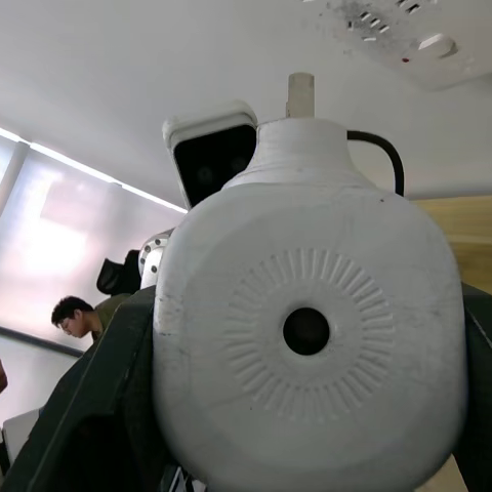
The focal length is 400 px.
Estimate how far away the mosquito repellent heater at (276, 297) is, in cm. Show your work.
Actual size ~ 5.5 cm
Edges: (156, 297), (461, 297)
Size in the image = 461 - 156 = 305 px
Distance from the camera = focal length * actual size / size in the image = 400 * 5.5 / 305 = 7.2 cm
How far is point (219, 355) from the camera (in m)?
0.069
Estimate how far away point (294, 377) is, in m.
0.070
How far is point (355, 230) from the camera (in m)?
0.072
